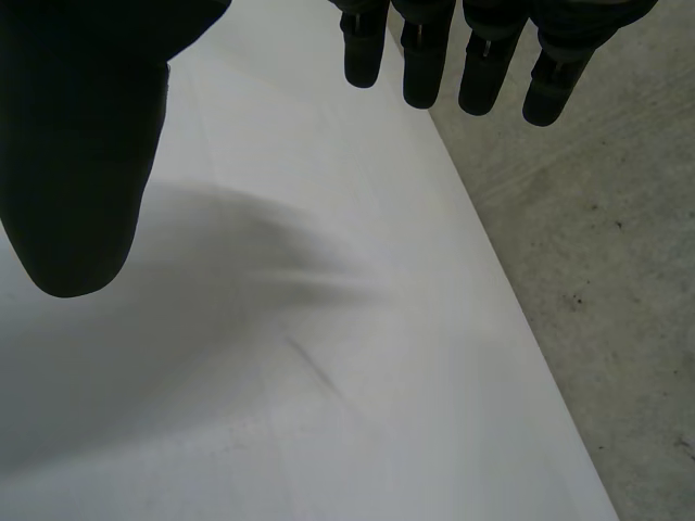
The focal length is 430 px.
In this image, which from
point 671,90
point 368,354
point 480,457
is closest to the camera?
point 368,354

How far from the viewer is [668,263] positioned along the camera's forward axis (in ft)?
1.790

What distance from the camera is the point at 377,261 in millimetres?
329

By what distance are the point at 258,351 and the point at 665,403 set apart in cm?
57.3

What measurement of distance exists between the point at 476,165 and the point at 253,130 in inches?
20.60

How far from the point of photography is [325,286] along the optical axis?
262 mm

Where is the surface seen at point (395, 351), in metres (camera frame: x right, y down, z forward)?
(0.035, 0.064, 0.290)

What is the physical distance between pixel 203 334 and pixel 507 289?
21.30 inches

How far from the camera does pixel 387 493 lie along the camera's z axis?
0.219m

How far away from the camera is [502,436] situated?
363mm

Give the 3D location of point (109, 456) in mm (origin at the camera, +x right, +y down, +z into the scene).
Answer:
(-74, 63, 133)

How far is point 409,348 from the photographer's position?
1.005ft

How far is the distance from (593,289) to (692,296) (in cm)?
10.8

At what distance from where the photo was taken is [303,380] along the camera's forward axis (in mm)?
212

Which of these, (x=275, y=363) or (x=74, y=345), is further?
(x=275, y=363)

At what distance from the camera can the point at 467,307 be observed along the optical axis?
440 millimetres

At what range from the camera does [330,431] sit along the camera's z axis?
0.686ft

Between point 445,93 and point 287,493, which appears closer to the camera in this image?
point 287,493

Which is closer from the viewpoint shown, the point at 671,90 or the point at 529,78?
the point at 671,90

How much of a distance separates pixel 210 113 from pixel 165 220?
0.302ft

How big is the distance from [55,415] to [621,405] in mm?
643

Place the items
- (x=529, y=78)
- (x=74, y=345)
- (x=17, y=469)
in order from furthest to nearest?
(x=529, y=78) → (x=74, y=345) → (x=17, y=469)

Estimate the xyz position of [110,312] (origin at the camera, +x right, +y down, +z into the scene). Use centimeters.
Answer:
(-8.6, 2.0, 15.7)
